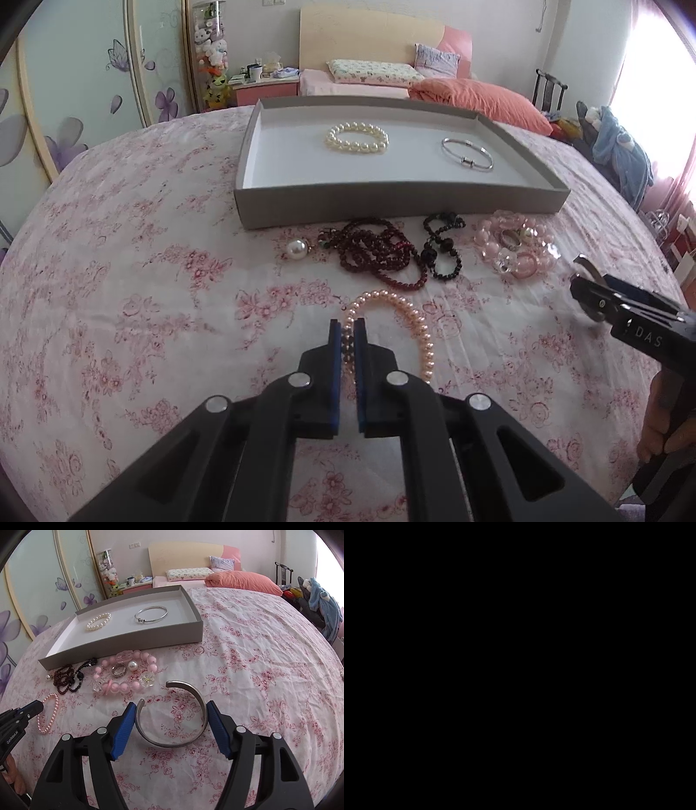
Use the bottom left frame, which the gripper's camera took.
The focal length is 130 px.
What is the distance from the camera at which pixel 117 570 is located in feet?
5.091

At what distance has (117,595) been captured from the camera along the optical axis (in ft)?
5.679

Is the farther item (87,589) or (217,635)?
(87,589)

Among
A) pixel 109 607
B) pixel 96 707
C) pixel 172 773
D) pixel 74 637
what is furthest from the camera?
pixel 109 607

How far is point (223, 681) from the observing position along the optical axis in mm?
140

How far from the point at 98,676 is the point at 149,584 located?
6.117 ft

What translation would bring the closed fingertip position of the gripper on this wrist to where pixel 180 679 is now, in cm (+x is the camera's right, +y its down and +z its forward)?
(0.9, -2.6, 2.0)

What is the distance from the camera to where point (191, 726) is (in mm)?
114

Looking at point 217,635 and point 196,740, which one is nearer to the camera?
point 196,740

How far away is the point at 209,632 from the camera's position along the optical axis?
19.8 centimetres

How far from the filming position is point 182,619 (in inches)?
8.92

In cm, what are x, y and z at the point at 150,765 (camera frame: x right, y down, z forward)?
(-1.9, 8.3, 9.3)

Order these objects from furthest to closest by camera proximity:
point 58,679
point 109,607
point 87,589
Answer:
1. point 87,589
2. point 109,607
3. point 58,679

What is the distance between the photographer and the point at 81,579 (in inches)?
44.15

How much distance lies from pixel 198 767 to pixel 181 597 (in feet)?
1.064

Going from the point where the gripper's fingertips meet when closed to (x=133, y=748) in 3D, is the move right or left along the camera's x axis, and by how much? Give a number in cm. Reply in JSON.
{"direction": "left", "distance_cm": 3.7}

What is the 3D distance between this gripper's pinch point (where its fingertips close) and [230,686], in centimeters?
6.6

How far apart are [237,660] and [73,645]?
316 mm

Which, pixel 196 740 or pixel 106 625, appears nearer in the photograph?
pixel 196 740

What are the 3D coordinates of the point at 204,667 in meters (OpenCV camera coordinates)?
(0.038, -0.003, 0.156)

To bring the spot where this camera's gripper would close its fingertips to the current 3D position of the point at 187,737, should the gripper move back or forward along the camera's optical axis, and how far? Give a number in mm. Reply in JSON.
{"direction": "back", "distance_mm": 22}

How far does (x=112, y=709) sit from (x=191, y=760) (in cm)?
9.7

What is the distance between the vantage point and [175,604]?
27.3 cm

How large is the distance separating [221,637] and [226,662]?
1.91 inches

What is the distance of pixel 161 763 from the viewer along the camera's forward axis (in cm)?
9.4

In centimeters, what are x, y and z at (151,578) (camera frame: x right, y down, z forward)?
(-30.0, -134.7, 162.7)

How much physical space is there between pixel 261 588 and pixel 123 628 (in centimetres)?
121.2
